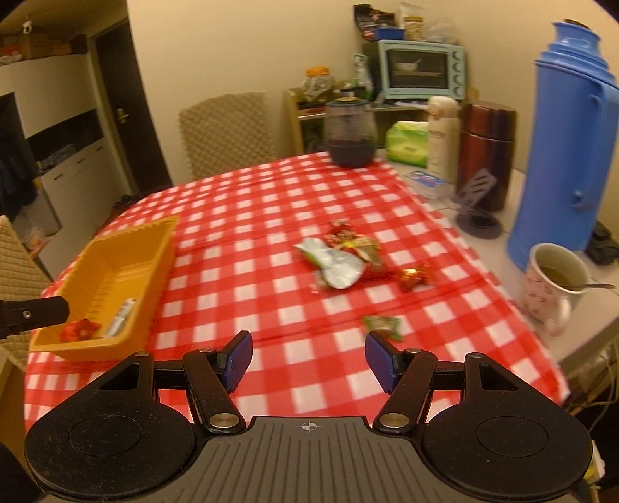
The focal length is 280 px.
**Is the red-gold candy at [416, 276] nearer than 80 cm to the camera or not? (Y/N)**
Y

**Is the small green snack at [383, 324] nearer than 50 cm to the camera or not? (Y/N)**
Y

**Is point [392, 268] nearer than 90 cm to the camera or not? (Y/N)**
Y

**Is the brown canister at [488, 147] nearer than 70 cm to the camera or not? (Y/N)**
Y

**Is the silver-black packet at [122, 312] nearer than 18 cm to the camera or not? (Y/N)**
N

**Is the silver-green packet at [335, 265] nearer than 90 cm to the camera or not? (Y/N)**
Y

